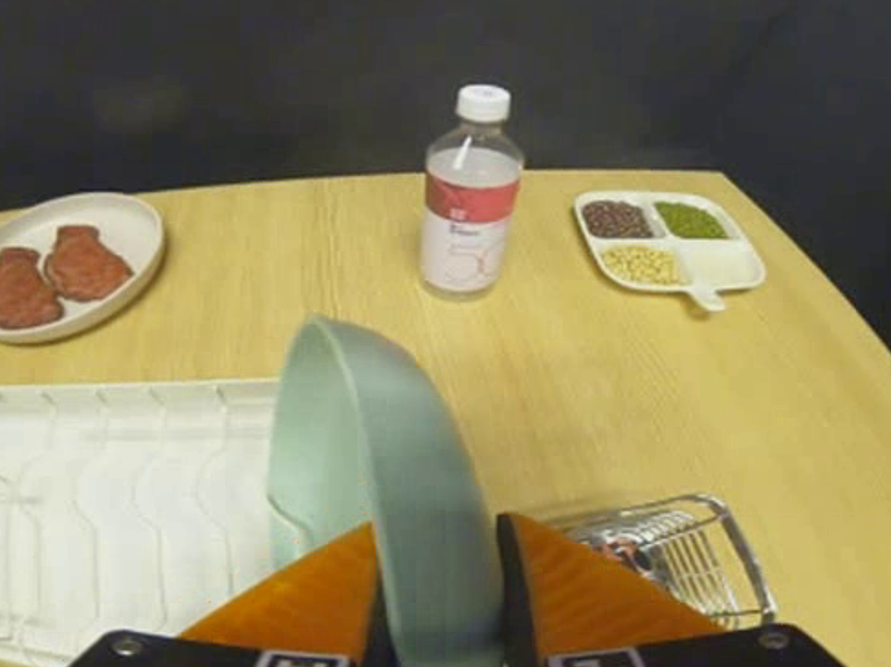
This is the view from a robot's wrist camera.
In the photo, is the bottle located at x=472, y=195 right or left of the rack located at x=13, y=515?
right
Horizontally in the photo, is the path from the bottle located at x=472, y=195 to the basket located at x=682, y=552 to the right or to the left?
right
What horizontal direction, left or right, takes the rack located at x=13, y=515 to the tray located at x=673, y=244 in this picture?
right
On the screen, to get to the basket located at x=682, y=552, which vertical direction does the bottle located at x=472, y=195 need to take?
down
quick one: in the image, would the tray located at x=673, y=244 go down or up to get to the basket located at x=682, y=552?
down
